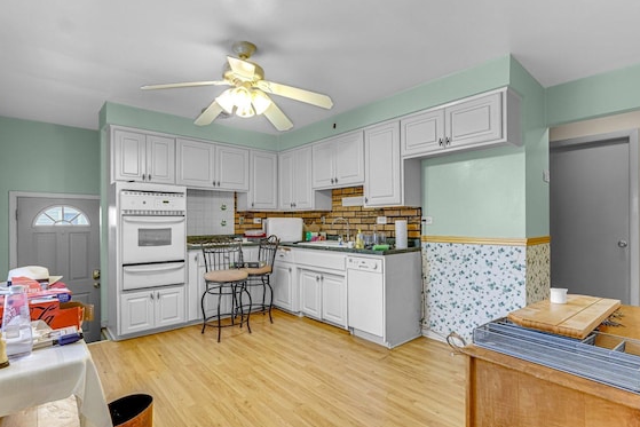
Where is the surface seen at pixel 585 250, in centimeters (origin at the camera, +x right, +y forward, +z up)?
(312, 392, -43)

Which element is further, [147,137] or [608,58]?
[147,137]

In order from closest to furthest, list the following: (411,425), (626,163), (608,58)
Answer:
(411,425)
(608,58)
(626,163)

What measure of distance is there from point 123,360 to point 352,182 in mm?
2880

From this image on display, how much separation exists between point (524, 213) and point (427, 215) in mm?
931

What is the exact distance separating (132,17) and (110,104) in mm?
1762

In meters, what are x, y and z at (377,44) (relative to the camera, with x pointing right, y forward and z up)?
(0.42, 2.43, 1.23)

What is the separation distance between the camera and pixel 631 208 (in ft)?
11.7

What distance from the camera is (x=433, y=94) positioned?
309 cm

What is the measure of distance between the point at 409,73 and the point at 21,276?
3424 millimetres

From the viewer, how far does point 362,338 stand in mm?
3452

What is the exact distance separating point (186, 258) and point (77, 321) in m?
2.30

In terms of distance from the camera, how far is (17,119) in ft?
13.1

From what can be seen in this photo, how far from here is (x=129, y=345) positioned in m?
3.37

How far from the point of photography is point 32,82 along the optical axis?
9.95 feet

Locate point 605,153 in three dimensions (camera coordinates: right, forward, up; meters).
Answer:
(3.23, 3.78, 0.67)

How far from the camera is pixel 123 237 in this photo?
3.47m

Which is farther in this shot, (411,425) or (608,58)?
(608,58)

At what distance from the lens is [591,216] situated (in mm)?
3880

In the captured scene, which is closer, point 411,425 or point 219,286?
point 411,425

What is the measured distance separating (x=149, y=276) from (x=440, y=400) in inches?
120

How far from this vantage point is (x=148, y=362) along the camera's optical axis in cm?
295

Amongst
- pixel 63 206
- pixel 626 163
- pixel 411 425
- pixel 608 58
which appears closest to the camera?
pixel 411 425
